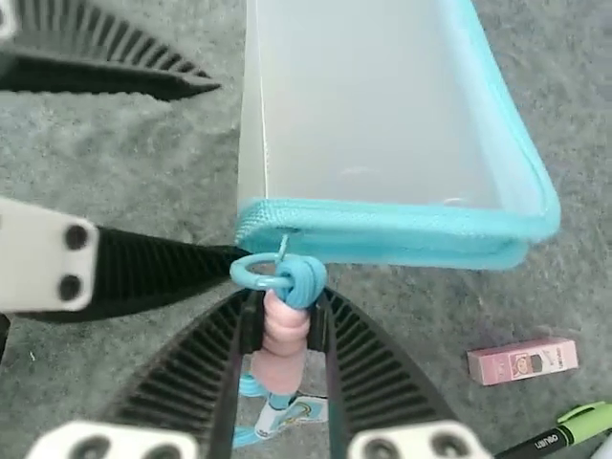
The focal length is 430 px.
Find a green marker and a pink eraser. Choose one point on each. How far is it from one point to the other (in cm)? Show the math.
Green marker: pixel (585, 421), depth ≈ 24.8 cm
Pink eraser: pixel (530, 359), depth ≈ 24.4 cm
Offset in the image plane ≈ 5.1 cm
Depth offset = 24.8 − 24.4 = 0.4 cm
Total distance = √(offset in the image plane² + depth offset²) = √(5.1² + 0.4²) = 5.1 cm
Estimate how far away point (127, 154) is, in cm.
23.9
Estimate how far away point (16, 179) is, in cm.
23.1
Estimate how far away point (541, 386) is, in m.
0.260
